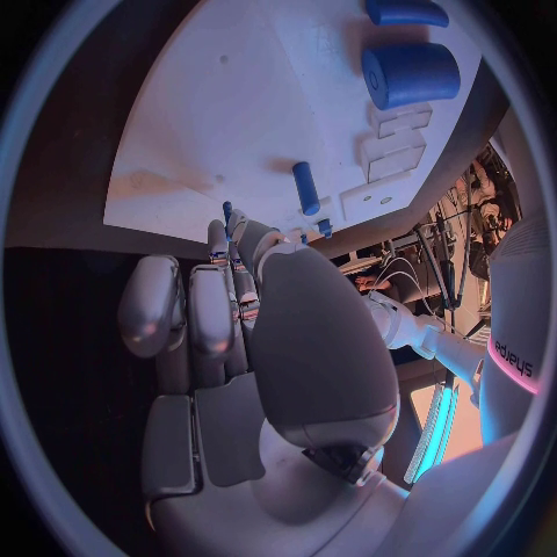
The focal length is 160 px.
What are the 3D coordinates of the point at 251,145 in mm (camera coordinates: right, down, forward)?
(-18, -85, 108)

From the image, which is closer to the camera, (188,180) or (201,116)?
(201,116)

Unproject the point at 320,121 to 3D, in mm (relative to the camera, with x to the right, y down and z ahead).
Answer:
(37, -99, 97)

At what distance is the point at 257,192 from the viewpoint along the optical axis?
0.545 ft

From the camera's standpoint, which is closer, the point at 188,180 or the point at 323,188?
the point at 188,180

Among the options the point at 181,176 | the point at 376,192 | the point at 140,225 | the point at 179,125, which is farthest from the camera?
the point at 376,192

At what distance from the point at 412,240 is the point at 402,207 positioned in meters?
1.28

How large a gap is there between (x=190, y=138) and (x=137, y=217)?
0.373 feet

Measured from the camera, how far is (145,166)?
0.09 metres

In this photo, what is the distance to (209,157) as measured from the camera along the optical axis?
10.5 cm

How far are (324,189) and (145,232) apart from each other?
0.25 m

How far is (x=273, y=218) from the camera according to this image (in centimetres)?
23.6

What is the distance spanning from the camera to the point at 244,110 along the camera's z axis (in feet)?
0.26

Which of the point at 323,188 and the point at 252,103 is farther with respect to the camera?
the point at 323,188

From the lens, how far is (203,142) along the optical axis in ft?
0.30

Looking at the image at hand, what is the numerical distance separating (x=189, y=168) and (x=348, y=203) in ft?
0.72

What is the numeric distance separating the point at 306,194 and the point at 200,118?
92mm

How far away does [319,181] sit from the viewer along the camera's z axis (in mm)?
170

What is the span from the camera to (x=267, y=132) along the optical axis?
3.96 inches

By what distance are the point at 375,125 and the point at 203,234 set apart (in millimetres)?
245

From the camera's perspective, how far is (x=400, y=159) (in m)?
0.12

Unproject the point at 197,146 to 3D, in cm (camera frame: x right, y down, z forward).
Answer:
(-5.6, -7.8, 9.2)

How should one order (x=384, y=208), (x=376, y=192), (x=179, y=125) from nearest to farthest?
(x=179, y=125) → (x=376, y=192) → (x=384, y=208)
